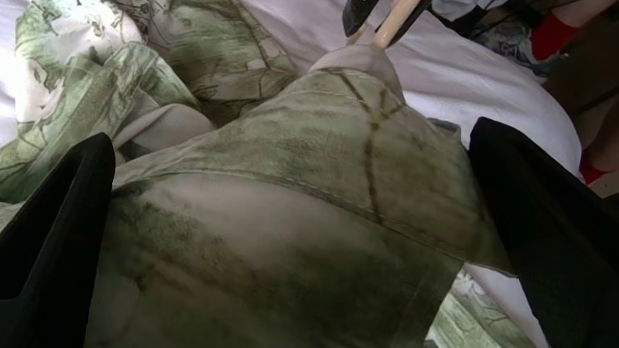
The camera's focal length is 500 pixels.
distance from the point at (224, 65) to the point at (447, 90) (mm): 228
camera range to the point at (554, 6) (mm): 1375
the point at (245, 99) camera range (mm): 349
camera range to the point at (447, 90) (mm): 488
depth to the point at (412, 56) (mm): 500
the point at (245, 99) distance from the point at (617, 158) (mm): 1046
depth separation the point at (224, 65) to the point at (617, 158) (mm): 774
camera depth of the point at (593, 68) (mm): 1618
